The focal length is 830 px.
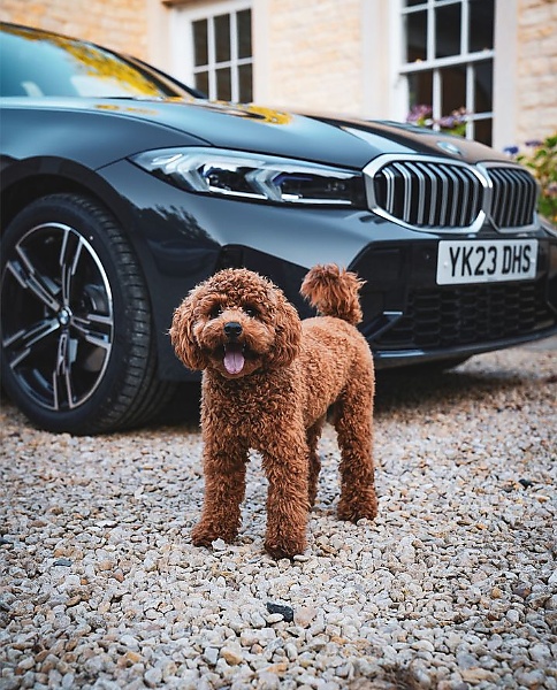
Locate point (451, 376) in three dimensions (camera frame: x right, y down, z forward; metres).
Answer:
(0.98, 0.18, 4.72)

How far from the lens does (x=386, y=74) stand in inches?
298

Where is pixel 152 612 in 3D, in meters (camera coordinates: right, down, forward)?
(-0.28, 0.59, 1.85)

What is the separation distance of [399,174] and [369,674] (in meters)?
2.11

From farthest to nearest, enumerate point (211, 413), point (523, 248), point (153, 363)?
point (523, 248)
point (153, 363)
point (211, 413)

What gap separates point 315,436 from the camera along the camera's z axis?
2.56 meters

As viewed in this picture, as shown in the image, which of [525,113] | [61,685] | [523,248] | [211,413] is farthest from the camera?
[525,113]

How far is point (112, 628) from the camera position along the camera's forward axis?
177cm

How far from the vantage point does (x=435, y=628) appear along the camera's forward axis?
1772 millimetres

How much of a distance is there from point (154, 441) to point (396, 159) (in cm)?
146

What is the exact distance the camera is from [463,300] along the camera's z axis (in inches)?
138

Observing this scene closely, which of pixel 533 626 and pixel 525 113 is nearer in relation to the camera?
pixel 533 626

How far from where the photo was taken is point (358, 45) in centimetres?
766

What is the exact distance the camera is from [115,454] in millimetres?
3117

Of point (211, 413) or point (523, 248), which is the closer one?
point (211, 413)

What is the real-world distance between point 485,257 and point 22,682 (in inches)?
101

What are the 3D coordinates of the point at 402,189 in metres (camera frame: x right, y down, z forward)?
(0.48, -0.61, 3.24)

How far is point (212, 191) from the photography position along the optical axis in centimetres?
298

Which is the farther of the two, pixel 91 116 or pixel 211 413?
pixel 91 116

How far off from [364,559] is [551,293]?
230 cm

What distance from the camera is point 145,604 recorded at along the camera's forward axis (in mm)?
1895

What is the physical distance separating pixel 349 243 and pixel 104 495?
48.4 inches

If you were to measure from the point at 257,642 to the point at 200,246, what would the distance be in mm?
1601
